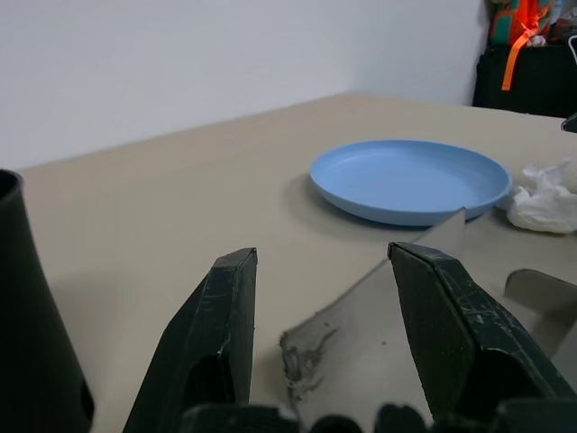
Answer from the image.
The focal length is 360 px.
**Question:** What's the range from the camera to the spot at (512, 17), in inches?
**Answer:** 40.8 inches

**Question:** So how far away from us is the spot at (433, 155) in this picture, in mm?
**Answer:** 426 millimetres

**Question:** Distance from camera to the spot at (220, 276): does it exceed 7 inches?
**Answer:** no

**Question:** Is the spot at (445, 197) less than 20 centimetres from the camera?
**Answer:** no

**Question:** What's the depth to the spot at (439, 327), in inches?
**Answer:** 2.8 inches

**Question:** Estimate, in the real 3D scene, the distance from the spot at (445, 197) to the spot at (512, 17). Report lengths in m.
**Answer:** 1.028 metres

